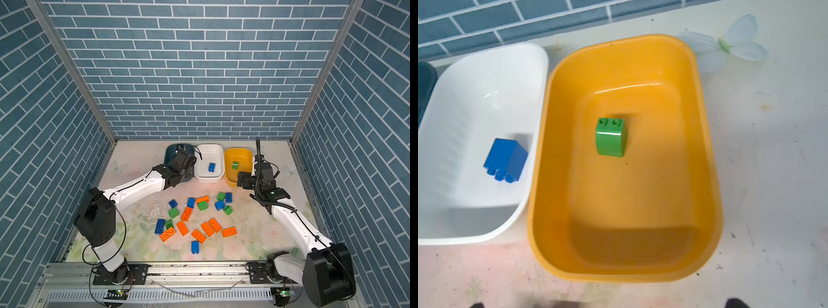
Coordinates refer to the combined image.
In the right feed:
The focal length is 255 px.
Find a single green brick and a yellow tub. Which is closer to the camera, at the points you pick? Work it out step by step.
Single green brick: at (610, 137), depth ≈ 29.3 cm
Yellow tub: at (709, 166), depth ≈ 21.3 cm
Comparison: 21.3 < 29.3
Closer to the camera: yellow tub
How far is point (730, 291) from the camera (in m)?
0.231
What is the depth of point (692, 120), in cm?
26.5
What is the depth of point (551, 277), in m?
0.272
